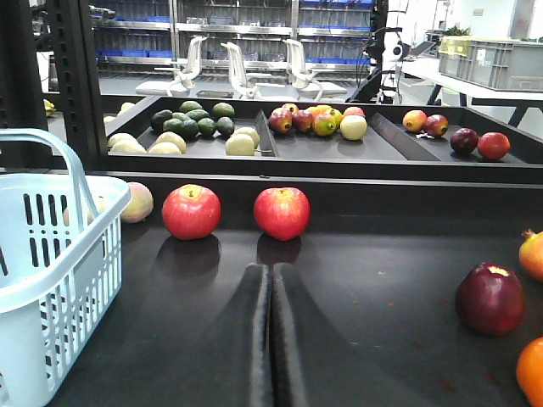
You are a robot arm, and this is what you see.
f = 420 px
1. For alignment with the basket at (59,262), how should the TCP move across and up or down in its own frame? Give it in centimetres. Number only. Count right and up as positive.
(-18.0, -11.8)
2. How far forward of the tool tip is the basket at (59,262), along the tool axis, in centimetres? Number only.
22.1
